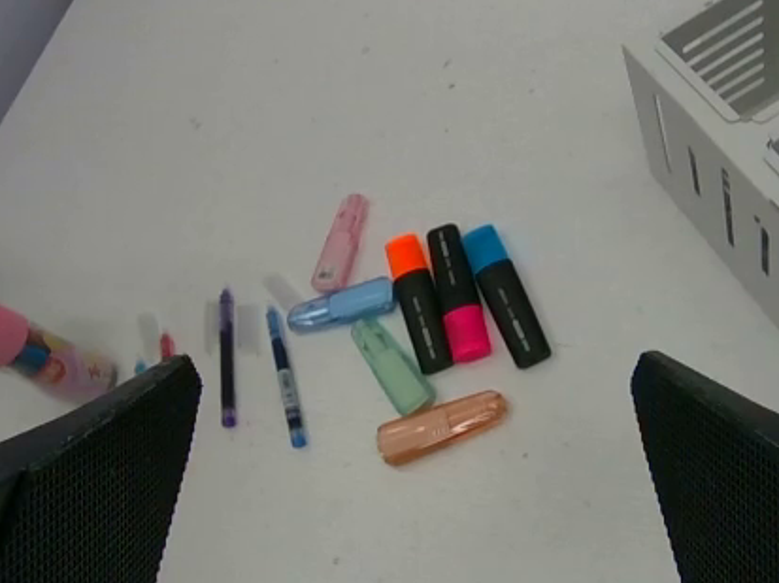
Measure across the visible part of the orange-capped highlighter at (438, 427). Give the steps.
Actual size ≈ 8.6 cm
Endpoints: (379, 449), (507, 404)
Apparent size = √((507 - 379)² + (449 - 404)²) = 136 px
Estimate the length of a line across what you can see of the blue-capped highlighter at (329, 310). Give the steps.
Actual size ≈ 8.0 cm
Endpoints: (290, 323), (391, 292)
Apparent size = √((391 - 290)² + (323 - 292)²) = 106 px
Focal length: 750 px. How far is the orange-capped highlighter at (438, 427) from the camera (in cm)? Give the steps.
Distance from the camera = focal length × actual size / apparent size = 750 × 8.6 / 136 = 47.4 cm
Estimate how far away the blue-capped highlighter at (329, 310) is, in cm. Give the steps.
Distance from the camera = focal length × actual size / apparent size = 750 × 8.0 / 106 = 56.6 cm
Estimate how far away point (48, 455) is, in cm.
9.3
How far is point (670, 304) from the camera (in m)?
0.458
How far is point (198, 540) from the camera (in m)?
0.498
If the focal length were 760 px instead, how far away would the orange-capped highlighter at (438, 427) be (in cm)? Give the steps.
Distance from the camera = focal length × actual size / apparent size = 760 × 8.6 / 136 = 48.1 cm
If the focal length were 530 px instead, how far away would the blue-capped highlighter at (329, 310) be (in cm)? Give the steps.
Distance from the camera = focal length × actual size / apparent size = 530 × 8.0 / 106 = 40.0 cm
